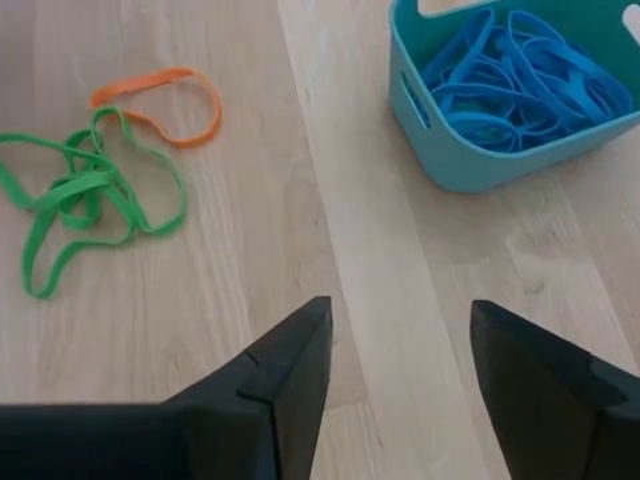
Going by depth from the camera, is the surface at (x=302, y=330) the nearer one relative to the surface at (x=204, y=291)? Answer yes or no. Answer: yes
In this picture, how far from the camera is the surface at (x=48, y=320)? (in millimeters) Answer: Close to 210 millimeters.
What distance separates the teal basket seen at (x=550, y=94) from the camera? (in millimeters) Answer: Estimated at 214 millimeters.
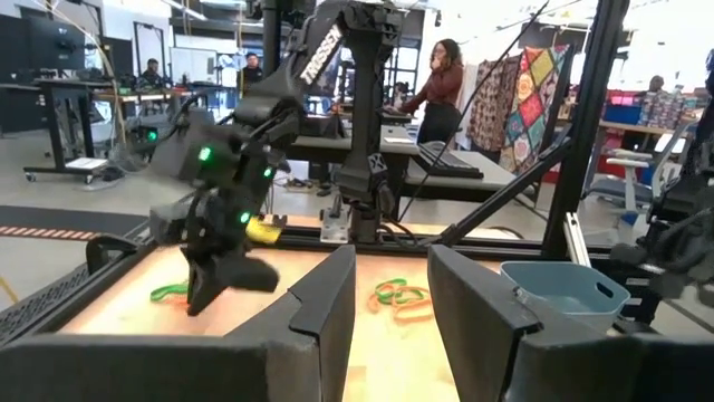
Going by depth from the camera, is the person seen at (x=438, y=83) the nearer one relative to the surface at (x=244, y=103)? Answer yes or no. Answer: no
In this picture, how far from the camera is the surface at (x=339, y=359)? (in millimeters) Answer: Close to 77 millimeters.
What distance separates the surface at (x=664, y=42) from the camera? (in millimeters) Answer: Estimated at 3729 millimeters.
